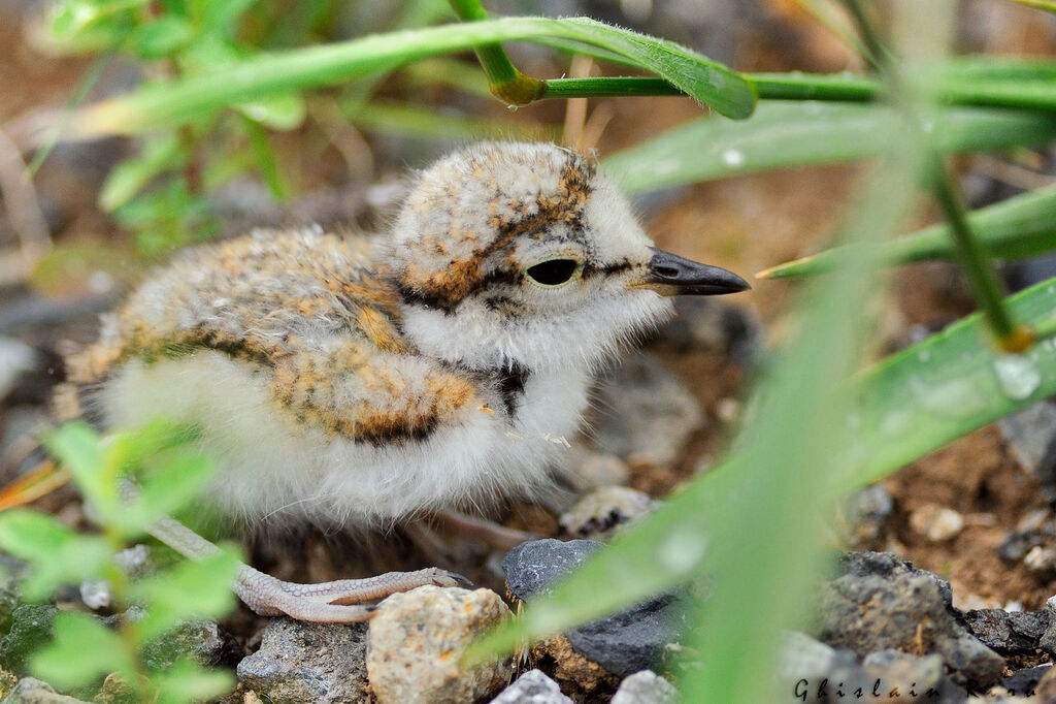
How wide is the plover chick at (390, 354), so I know how far to open the claw?
0.037 meters

So how long's the plover chick at (390, 354)?
0.069 meters

Nearer to camera: the plover chick at (390, 354), or the pebble at (900, 616)?
the pebble

What is the length of the pebble at (900, 616) at its widest or tallest, whichever is longer?
0.016 meters

Where along the depth axis is the green grass blade at (393, 54), counting from the camera?
0.122 meters

